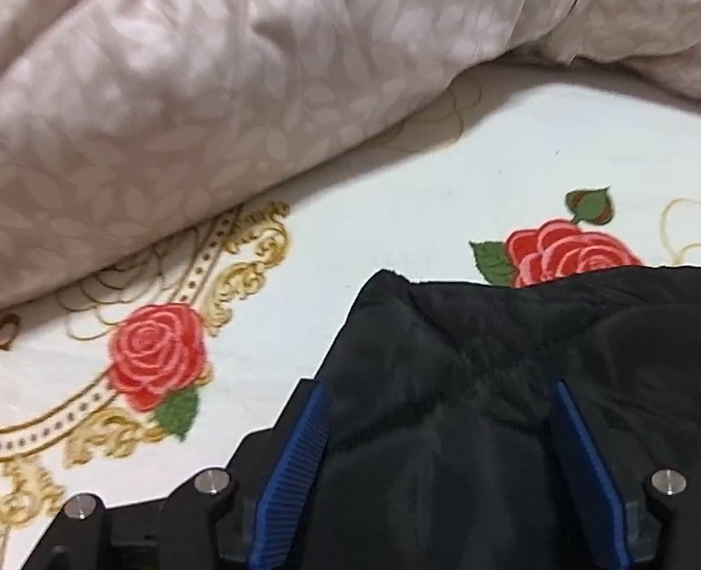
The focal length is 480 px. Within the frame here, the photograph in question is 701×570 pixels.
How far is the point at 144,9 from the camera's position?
19.4 cm

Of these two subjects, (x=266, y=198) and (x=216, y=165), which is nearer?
(x=216, y=165)

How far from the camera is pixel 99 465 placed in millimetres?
205

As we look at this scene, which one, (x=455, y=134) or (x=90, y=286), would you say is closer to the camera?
(x=90, y=286)

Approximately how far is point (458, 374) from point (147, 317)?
7.80 inches

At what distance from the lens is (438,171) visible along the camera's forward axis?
1.018 feet

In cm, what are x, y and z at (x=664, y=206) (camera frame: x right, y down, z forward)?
(21.7, -5.4, 27.6)

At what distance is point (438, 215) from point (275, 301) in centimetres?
11.2

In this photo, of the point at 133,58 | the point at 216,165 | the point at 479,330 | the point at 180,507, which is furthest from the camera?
the point at 216,165

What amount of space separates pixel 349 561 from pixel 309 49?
232 mm

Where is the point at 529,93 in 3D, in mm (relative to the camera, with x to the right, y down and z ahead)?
(153, -169, 372)

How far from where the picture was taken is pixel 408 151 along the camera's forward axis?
12.78 inches

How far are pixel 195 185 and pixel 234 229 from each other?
0.045 metres

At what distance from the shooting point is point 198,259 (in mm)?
280

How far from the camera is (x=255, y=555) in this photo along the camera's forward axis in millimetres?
67

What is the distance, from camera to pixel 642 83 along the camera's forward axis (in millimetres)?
385

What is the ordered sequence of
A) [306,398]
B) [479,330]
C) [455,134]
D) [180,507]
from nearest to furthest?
[180,507], [306,398], [479,330], [455,134]

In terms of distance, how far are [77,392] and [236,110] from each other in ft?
0.576

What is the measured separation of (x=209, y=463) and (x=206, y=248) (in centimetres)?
13.3

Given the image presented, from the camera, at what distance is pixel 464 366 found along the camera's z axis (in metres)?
0.128

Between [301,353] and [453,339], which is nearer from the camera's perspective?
[453,339]

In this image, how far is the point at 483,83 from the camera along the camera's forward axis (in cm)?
38.4

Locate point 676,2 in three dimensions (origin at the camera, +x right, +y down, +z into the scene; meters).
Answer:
(0.272, -0.248, 0.285)
